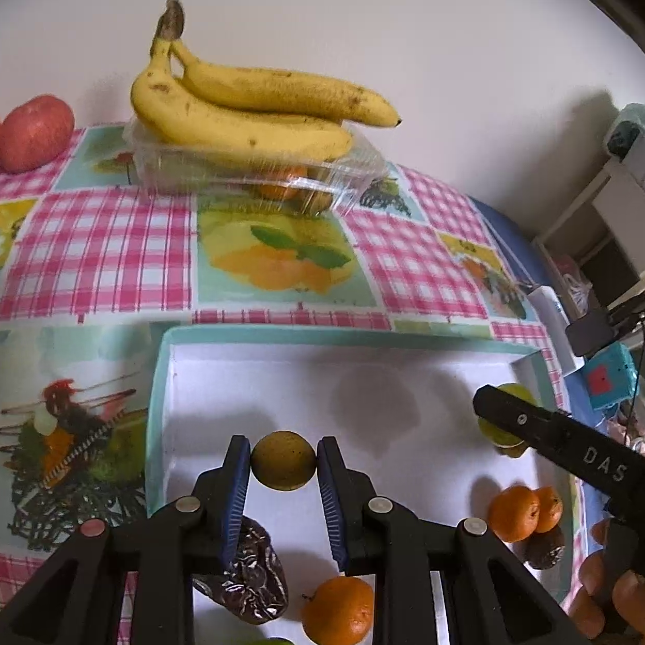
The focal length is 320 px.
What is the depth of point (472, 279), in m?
0.256
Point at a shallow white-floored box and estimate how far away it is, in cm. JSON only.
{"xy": [158, 390], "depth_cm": 11.7}
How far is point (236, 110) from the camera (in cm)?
17.6
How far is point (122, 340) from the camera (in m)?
0.146
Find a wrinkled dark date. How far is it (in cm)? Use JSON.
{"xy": [254, 576], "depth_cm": 9.6}
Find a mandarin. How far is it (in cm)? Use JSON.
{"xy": [337, 612], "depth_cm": 9.3}
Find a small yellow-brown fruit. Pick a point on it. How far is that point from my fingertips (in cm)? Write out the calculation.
Where the fingertips would meet: at (279, 443), depth ≈ 13.1 cm
Small yellow-brown fruit: at (283, 461), depth ≈ 10.9 cm
Forward = object depth − fingertip depth = 10.9 − 13.1 = -2.2 cm
Right of the fingertips ≈ 0.2 cm
Down from the fingertips ≈ 0.1 cm
Total distance = √(forward² + right² + down²) = √((-2.2)² + 0.2² + 0.1²) = 2.2 cm
